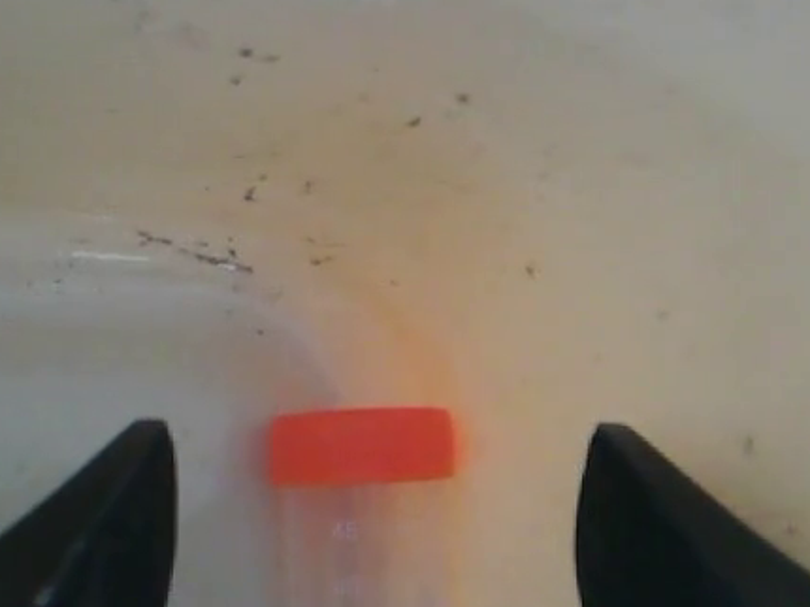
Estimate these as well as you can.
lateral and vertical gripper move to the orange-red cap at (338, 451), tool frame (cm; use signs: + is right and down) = -0.8, 2.0
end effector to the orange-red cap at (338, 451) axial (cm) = 3.9
